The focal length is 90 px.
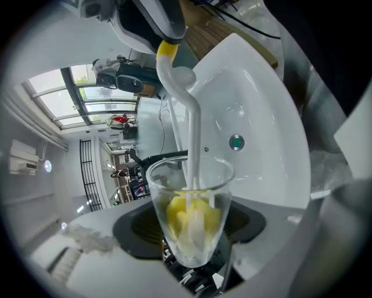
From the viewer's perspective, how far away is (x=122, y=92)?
7.525ft

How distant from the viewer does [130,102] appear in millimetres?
2927

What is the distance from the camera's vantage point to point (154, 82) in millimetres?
1316
